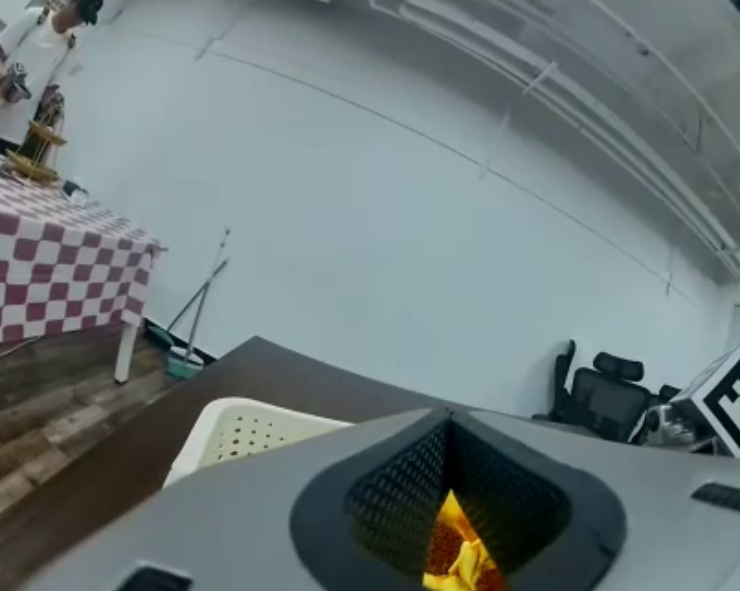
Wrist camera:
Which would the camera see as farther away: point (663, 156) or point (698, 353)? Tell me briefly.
The farther one is point (698, 353).
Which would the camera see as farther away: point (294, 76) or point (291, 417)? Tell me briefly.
The farther one is point (294, 76).
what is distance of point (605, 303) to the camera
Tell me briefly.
Looks like 178 cm.
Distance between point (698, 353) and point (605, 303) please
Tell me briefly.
187 cm or so.
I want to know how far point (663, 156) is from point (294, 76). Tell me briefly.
My estimate is 348 cm.
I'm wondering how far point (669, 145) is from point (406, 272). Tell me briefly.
Best guess: 302 cm.
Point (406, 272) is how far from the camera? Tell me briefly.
It's about 181 cm away.
